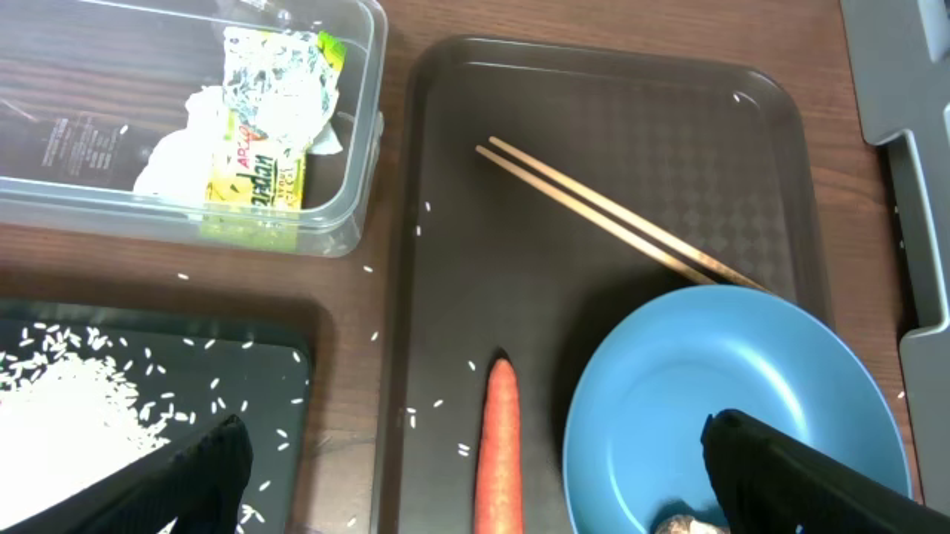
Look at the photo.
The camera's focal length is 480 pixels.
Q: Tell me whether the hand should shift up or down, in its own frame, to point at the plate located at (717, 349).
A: The gripper should go down.
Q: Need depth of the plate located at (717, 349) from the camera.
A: Somewhere near 0.314 metres.
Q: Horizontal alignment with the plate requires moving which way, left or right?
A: From what I can see, right.
